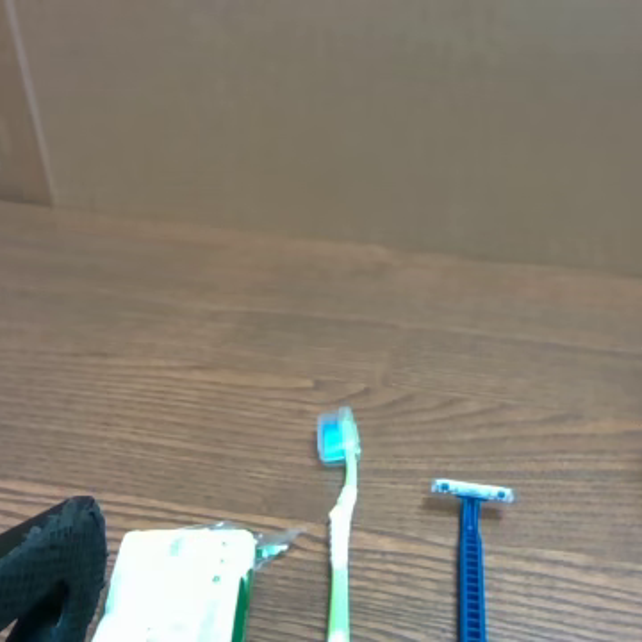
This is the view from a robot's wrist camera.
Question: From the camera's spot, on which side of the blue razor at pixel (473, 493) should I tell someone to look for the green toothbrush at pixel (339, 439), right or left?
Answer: Left

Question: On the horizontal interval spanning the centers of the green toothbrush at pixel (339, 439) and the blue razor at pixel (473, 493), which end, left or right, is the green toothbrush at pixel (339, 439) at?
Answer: Left

